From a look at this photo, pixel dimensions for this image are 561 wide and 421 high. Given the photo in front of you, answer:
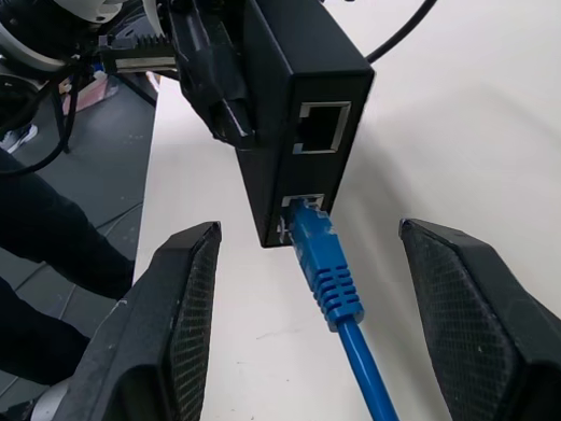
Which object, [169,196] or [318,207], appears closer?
[318,207]

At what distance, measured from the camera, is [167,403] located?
61mm

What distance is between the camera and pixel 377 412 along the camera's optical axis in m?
0.083

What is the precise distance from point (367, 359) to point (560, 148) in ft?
0.701

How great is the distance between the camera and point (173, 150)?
0.356 metres

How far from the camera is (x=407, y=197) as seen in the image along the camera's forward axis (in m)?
0.247

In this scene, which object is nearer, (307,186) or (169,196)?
(307,186)

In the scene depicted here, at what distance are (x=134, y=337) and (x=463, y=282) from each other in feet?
0.176

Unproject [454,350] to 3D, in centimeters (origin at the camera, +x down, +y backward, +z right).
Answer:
(2.5, -7.6, 3.1)

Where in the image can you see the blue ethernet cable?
(344, 308)

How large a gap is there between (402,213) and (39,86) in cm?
24.4

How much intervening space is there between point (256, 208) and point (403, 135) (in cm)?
17.9

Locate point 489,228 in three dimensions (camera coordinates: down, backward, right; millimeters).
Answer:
(9, -217, 106)

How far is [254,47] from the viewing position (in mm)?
117

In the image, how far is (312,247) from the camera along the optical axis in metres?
0.117

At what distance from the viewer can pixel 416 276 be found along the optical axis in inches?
4.04

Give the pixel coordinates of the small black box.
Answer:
(302, 98)

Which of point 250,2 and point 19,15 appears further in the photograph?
point 19,15

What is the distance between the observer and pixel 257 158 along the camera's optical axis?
12.6cm
